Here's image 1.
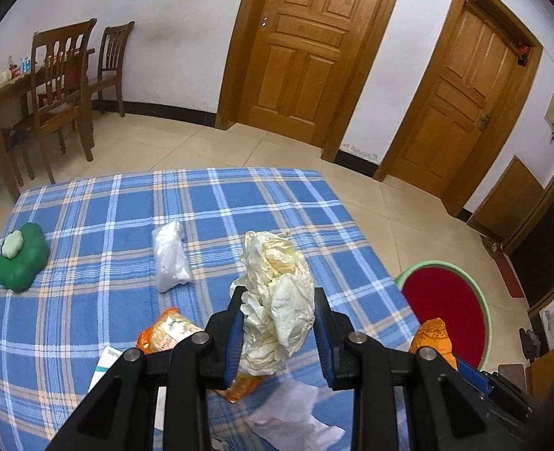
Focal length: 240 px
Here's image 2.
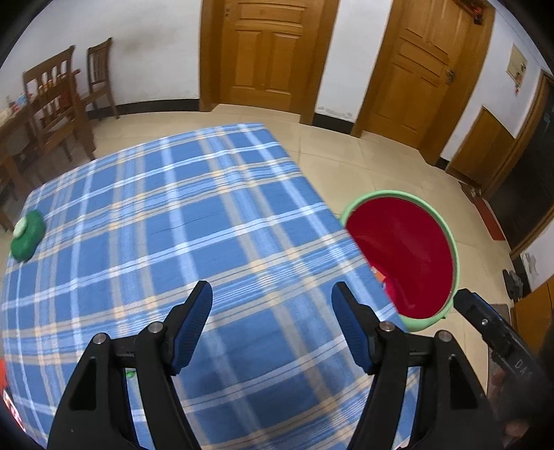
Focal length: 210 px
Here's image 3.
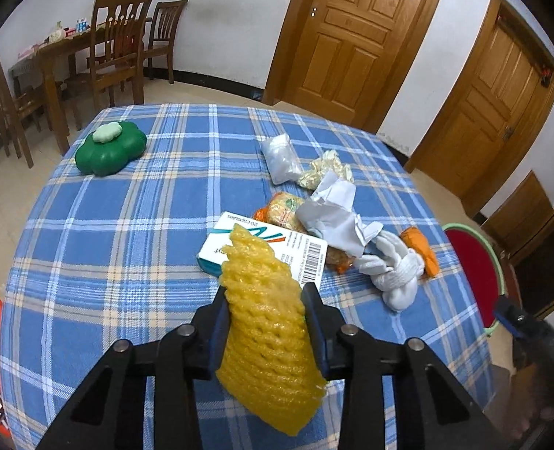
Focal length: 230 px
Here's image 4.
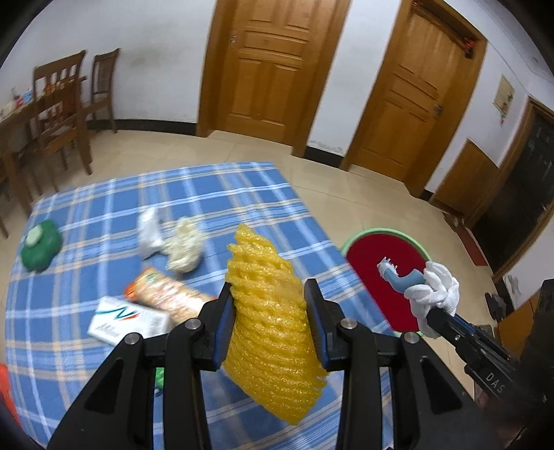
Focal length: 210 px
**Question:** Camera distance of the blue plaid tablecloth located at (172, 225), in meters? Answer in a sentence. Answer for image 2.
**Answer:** It's 0.227 m away.

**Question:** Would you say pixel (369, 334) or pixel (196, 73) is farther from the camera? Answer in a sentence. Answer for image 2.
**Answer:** That would be pixel (196, 73).

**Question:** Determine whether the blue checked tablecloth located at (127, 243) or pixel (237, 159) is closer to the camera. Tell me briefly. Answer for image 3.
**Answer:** Should be the blue checked tablecloth located at (127, 243).

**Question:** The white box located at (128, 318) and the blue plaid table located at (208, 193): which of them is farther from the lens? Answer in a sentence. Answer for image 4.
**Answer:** I think the blue plaid table.

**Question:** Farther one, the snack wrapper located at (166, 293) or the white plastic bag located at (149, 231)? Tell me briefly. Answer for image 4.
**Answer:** the white plastic bag

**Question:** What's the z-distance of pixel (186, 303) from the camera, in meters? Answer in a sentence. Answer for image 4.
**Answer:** Pixel (186, 303) sits about 0.198 m away.

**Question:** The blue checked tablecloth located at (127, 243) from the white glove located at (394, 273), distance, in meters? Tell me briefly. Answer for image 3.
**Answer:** ~0.228 m

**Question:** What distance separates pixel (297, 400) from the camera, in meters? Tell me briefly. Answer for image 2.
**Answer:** Somewhere near 0.135 m.

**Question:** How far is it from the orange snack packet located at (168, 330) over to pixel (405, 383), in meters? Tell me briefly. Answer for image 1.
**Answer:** Looks like 0.167 m.

